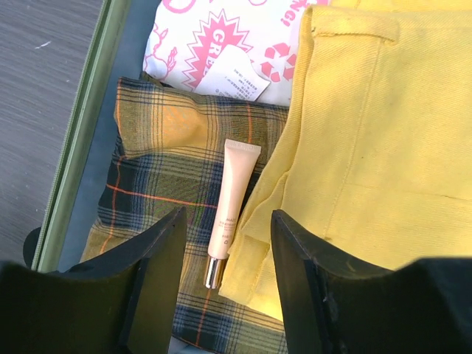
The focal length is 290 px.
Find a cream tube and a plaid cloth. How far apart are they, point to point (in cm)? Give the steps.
Cream tube: pixel (232, 199), depth: about 23.6 cm
Plaid cloth: pixel (162, 162), depth: about 24.0 cm
Difference across the image: about 6.5 cm
Depth difference = 24.0 - 23.6 = 0.4 cm
Distance = sqrt(difference across the image^2 + depth difference^2) = sqrt(6.5^2 + 0.4^2) = 6.5 cm
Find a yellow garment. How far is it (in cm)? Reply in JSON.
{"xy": [369, 147], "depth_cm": 20.1}
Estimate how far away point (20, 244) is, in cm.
37.9
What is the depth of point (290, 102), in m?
0.19
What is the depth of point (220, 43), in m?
0.24
